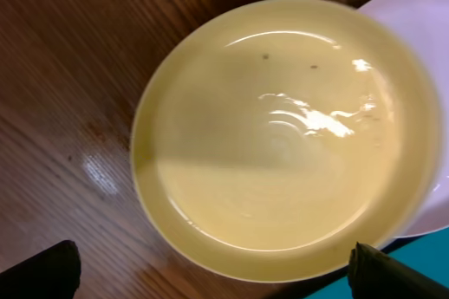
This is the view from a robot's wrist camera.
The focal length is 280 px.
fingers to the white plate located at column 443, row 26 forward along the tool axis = 14.2 centimeters
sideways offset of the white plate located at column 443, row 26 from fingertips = right: 15.8 centimeters
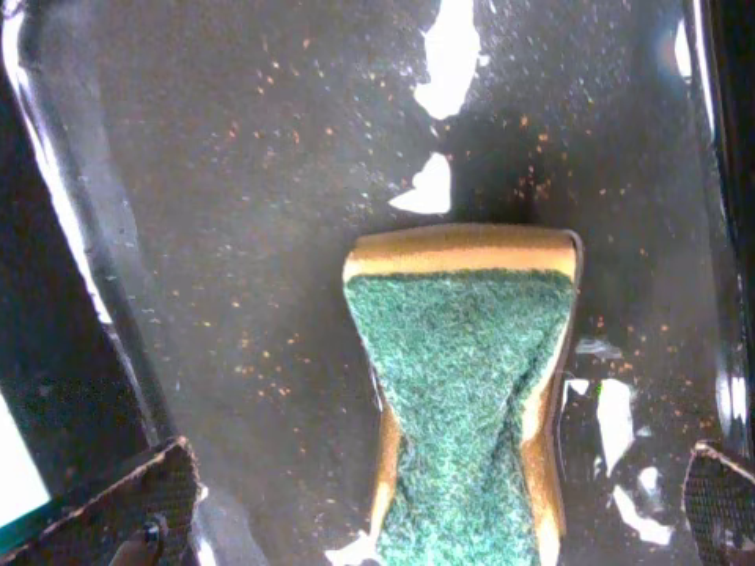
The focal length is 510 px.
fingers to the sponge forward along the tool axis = 2.6 centimeters
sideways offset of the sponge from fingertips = right: 0.4 centimeters
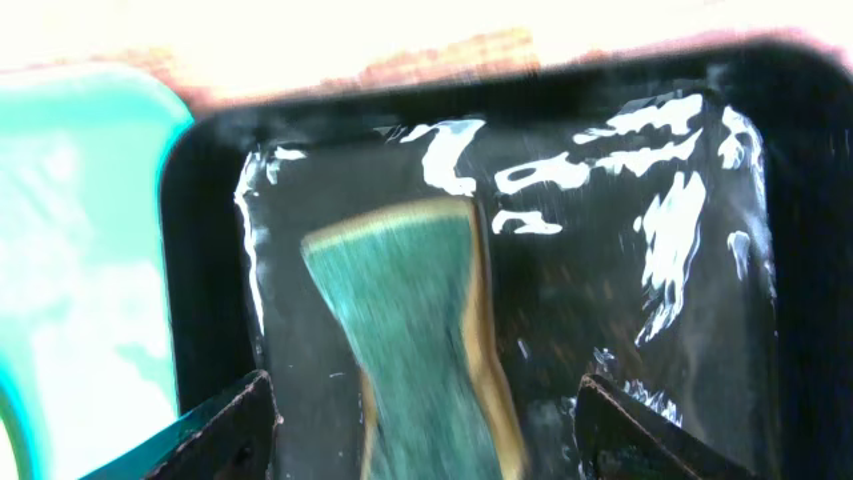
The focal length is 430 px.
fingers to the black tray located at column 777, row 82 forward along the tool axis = 5.1 centimeters
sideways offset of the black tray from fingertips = right: 9.5 centimeters
